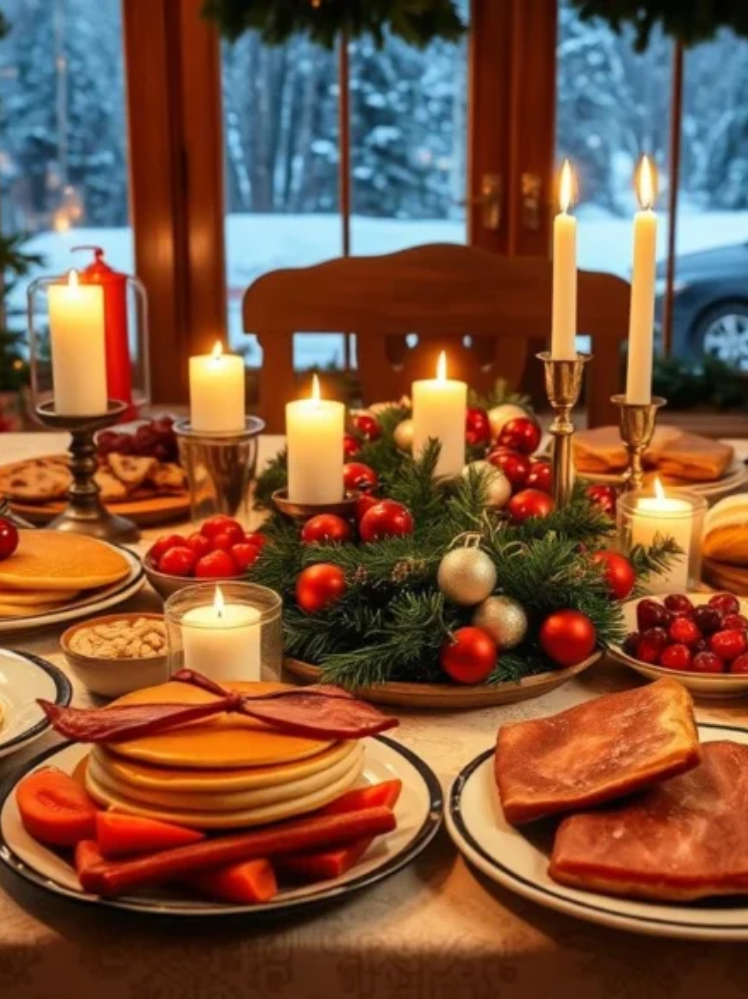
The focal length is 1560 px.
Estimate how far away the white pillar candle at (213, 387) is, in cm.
160.4
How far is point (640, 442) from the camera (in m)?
1.449
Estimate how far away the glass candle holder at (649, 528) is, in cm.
144.9
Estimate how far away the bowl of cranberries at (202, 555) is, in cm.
139.1
